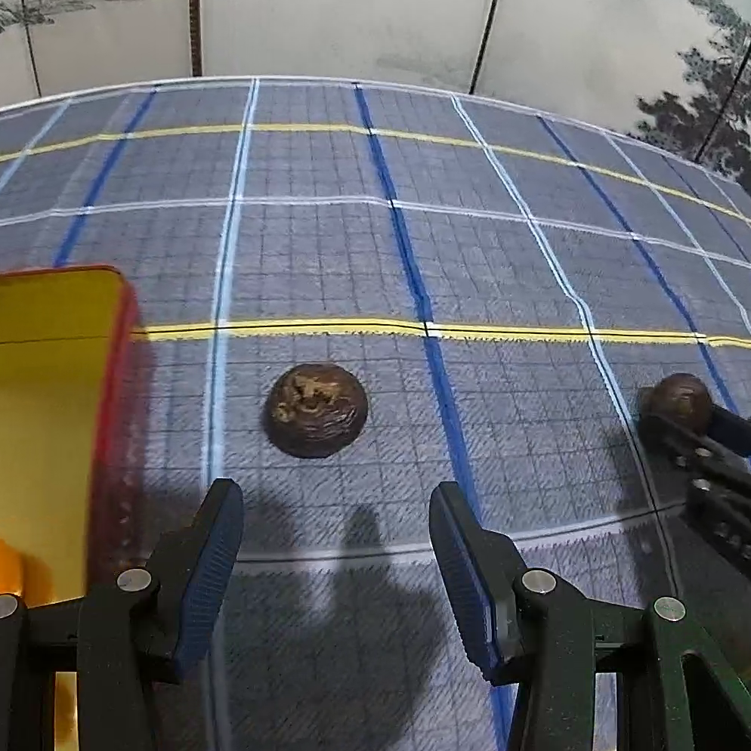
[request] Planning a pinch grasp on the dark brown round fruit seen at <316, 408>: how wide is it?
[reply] 4.0 cm
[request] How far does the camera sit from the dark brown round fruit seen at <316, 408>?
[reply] 17.4 cm
